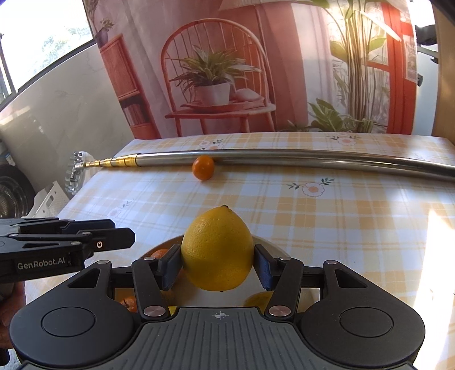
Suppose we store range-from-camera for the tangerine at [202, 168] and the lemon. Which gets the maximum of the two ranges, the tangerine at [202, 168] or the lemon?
the tangerine
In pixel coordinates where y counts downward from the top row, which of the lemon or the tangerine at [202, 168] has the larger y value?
the lemon
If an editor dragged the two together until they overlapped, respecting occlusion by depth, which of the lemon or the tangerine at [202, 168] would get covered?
the tangerine
